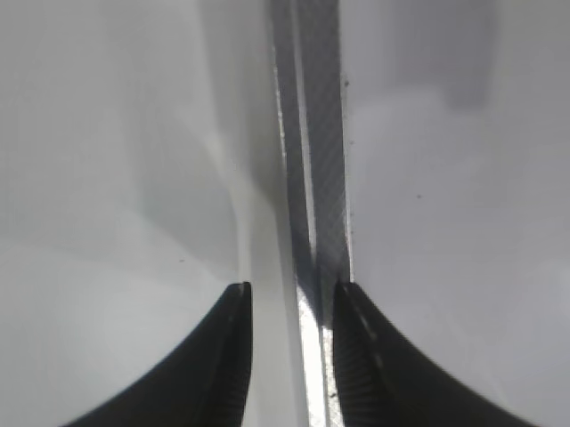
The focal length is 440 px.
[INFO] sensor-to-surface at <303, 226> distance: 13.7 cm
[INFO] camera-to-surface at <448, 123> distance: 13.3 cm
[INFO] straight-line distance the surface at <313, 158> to the surface at <362, 20>: 4.0 cm
[INFO] nearer to lens (the surface at <362, 20> / the surface at <180, 269>): the surface at <362, 20>
